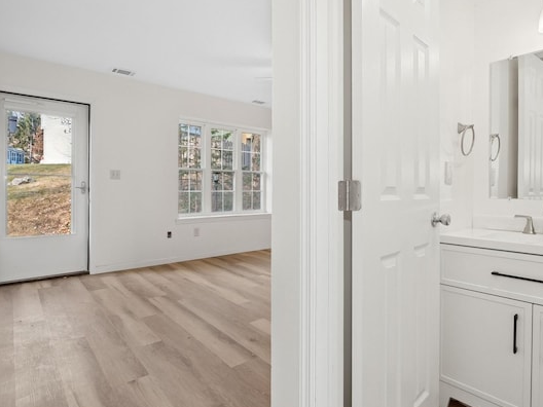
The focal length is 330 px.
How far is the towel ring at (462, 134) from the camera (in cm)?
194.8
